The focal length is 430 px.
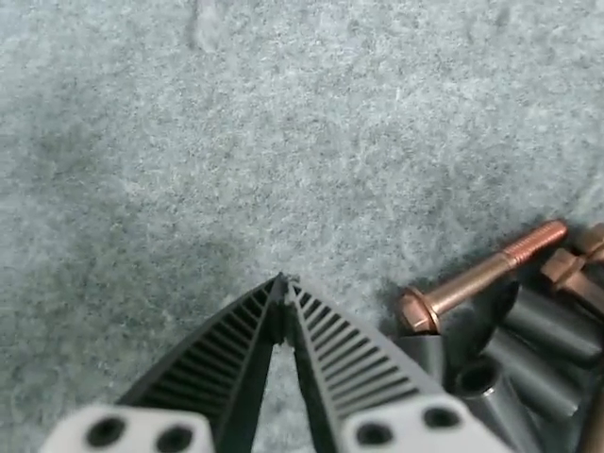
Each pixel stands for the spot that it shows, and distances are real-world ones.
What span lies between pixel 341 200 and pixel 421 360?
7.1 centimetres

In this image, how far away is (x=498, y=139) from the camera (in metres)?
0.184

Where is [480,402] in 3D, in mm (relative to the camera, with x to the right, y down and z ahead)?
(57, 55, 135)

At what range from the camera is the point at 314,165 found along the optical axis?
18.7 centimetres

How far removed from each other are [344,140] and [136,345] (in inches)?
4.80

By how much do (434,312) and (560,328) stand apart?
0.042 metres

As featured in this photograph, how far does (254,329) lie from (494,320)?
9.6 centimetres

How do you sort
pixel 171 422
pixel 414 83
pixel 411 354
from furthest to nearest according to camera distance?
1. pixel 414 83
2. pixel 411 354
3. pixel 171 422

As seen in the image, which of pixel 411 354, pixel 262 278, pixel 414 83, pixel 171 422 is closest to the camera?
pixel 171 422

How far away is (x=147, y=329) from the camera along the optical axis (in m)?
0.169

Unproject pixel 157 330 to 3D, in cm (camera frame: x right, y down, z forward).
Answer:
(-5.7, 4.1, 16.9)

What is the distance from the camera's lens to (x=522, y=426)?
13.7 centimetres

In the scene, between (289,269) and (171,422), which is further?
(289,269)

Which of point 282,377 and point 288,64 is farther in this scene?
point 288,64

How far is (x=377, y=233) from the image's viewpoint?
175 millimetres

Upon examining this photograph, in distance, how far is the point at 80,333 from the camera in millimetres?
171

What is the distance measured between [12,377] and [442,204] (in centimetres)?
18.6

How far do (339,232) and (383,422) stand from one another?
0.354 ft

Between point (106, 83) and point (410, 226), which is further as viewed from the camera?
point (106, 83)

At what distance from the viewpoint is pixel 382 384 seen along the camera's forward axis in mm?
84

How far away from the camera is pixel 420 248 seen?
0.172 metres

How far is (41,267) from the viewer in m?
0.181

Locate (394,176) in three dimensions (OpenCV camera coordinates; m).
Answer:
(0.039, -0.022, 0.182)
